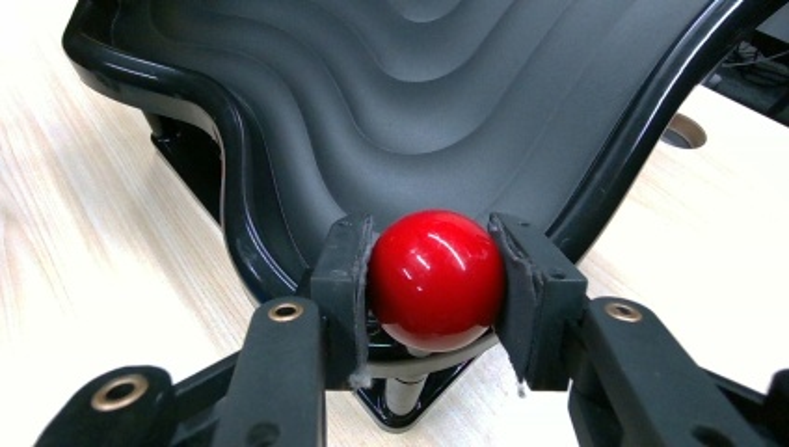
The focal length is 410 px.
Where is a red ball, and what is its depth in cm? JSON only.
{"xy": [436, 265], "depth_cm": 8.3}
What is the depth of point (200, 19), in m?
0.219
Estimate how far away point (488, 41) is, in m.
0.170
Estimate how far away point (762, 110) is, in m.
1.405
